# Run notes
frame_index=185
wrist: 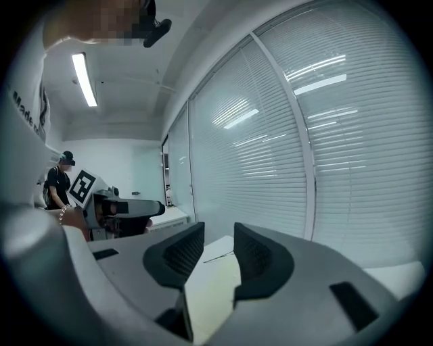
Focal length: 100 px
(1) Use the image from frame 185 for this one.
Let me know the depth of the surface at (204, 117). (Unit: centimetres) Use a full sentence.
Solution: The estimated depth of the surface at (204, 117) from the camera is 96.8 cm.
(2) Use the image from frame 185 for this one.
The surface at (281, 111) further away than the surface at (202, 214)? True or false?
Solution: false
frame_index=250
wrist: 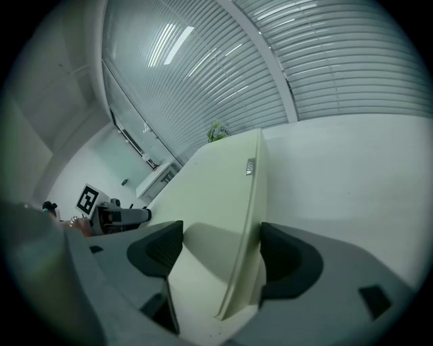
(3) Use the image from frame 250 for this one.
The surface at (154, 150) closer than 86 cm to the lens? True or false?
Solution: false
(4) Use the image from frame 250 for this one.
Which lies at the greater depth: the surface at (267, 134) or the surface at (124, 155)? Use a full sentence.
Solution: Between the surface at (267, 134) and the surface at (124, 155), the one lying at greater depth is the surface at (124, 155).
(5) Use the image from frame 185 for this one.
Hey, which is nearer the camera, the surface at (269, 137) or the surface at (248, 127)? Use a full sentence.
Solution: Weighing the surface at (269, 137) against the surface at (248, 127) for camera distance, the nearer is the surface at (269, 137).
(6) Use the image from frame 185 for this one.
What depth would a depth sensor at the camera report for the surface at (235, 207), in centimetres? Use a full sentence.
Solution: The photo places the surface at (235, 207) at a depth of 68.1 cm.
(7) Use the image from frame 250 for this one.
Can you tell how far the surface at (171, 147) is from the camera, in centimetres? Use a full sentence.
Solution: From where the picture was taken, the surface at (171, 147) is about 97.7 cm away.
